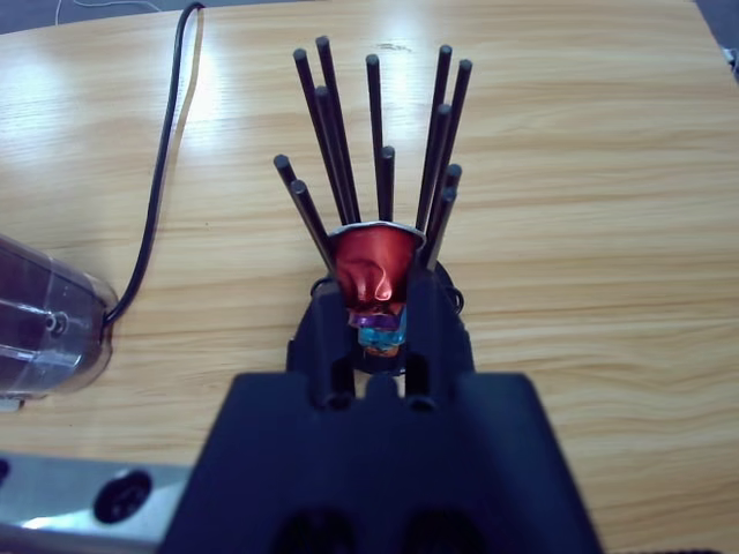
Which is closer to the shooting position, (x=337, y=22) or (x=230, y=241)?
(x=230, y=241)

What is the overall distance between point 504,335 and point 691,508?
0.585ft

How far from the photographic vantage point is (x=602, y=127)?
33.1 centimetres

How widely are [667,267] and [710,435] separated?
0.446 ft

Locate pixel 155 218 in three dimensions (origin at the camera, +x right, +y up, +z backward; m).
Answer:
(-0.195, 0.065, -0.298)

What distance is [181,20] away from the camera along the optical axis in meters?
0.359

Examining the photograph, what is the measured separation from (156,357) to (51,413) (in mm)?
87

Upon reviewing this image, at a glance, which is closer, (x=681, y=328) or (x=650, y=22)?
(x=681, y=328)

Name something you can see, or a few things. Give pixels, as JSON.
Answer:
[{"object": "black power cable", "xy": [161, 173]}]

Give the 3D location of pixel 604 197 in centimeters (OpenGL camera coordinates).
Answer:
(20.4, 8.6, -30.8)

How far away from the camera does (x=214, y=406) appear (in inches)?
10.09

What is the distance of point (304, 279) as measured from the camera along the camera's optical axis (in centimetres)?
28.5

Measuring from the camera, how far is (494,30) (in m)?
0.367

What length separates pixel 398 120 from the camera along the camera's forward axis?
0.333 meters

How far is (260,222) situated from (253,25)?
0.240 metres

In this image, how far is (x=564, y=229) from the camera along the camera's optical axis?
0.983 ft

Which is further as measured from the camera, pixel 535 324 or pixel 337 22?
pixel 337 22

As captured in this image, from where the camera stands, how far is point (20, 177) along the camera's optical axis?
31.4 cm
